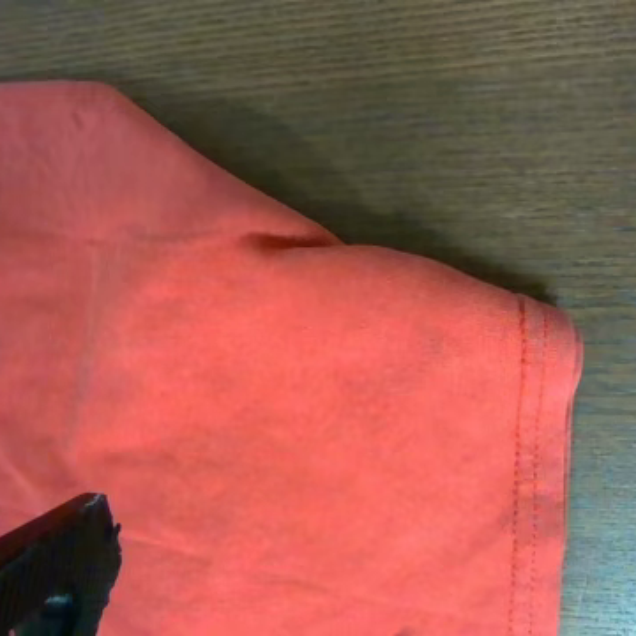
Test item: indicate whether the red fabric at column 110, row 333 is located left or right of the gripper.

left

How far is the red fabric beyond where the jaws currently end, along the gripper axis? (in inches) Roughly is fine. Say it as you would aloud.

four inches

